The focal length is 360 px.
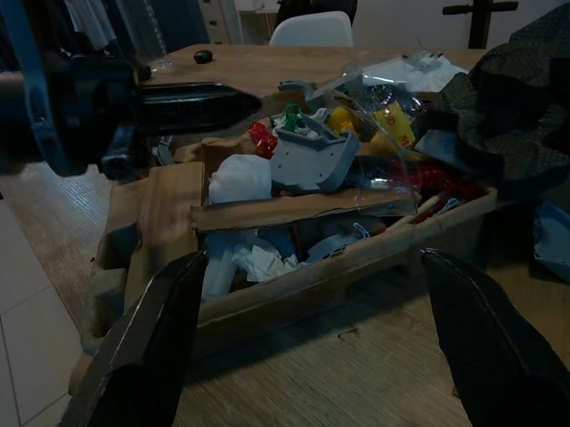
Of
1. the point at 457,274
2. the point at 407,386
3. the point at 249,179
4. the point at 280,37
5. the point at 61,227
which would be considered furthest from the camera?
the point at 280,37

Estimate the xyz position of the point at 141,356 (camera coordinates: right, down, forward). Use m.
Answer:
(-0.025, 0.026, 0.064)

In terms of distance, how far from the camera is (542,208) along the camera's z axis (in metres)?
0.208

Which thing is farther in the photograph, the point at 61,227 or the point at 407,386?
the point at 61,227

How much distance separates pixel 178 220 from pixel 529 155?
0.191m

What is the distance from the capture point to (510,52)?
0.192 metres

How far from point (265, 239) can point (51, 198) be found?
316mm

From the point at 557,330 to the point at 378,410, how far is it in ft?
0.305

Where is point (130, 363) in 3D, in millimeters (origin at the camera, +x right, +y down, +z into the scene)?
(-27, 27, 63)

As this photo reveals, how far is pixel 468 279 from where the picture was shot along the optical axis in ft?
0.269

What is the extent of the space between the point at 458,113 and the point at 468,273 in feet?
0.510

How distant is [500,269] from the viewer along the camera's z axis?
0.667ft

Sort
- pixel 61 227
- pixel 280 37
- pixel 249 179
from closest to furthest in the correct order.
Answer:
pixel 249 179 → pixel 61 227 → pixel 280 37

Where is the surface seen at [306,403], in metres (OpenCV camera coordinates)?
(0.011, 0.092, 0.169)

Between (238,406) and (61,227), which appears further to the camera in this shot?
(61,227)

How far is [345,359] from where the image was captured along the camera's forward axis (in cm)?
18.3

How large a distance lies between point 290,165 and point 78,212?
23.6cm

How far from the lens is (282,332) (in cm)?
20.3

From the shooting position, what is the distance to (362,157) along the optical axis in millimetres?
244

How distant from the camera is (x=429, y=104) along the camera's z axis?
22.0 centimetres

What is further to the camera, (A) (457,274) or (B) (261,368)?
(B) (261,368)

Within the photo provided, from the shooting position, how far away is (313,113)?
36.2 cm

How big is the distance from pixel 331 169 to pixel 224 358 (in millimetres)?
128
